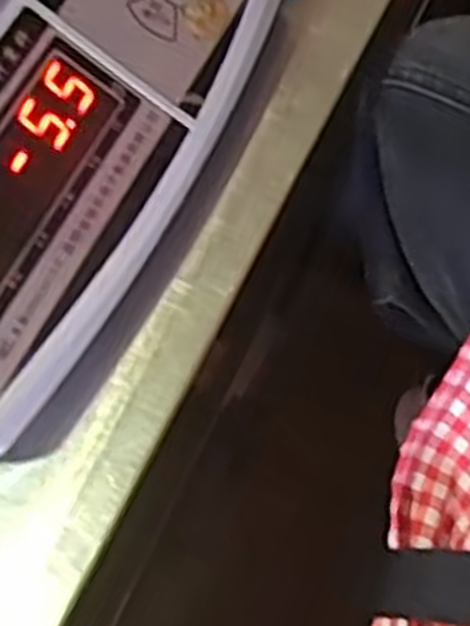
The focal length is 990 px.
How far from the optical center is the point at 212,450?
944 millimetres

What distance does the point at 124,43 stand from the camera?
17.33 inches

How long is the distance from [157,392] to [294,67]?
0.18 m

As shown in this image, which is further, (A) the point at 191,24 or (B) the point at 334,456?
(B) the point at 334,456

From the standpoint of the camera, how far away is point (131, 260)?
0.45 meters

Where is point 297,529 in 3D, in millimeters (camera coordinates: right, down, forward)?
(60, 199, 944)

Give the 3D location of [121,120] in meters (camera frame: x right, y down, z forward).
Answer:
(-0.050, -0.085, 0.438)

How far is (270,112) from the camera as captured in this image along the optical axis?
485 mm

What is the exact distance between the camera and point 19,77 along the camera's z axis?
0.42 metres

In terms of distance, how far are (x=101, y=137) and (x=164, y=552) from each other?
1.833 feet

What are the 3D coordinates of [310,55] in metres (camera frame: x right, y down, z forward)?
(0.038, -0.132, 0.496)

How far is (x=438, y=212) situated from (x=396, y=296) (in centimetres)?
5.8

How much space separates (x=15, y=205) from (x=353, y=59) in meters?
0.19

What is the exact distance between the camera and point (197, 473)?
936 mm

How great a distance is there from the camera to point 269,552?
93.5cm

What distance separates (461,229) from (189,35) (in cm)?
16.7

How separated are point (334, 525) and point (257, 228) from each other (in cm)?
55.1

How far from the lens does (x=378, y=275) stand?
53.8cm

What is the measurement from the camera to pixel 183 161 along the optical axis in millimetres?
455

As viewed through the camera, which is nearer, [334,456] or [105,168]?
[105,168]
